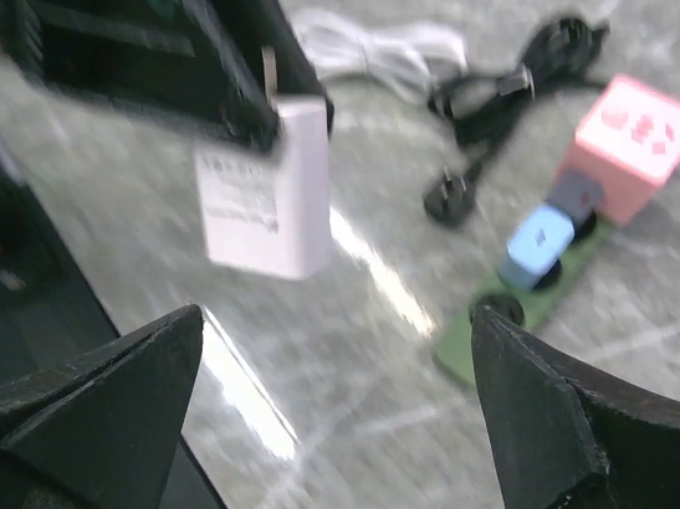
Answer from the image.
Suppose the white adapter is pushed on its right side, camera view. Does it slide toward the black plug? Answer: no
If you trim the photo inward from its left edge, which gets cut off first, the white adapter or the black plug? Answer: the white adapter
Suppose someone insists the white adapter is not farther from the camera than the black plug. Are they wrong or right? Answer: right
In pixel coordinates with the origin at the top-left and y increasing downward, which has the larger y value: the white adapter or the green power strip? Answer: the green power strip
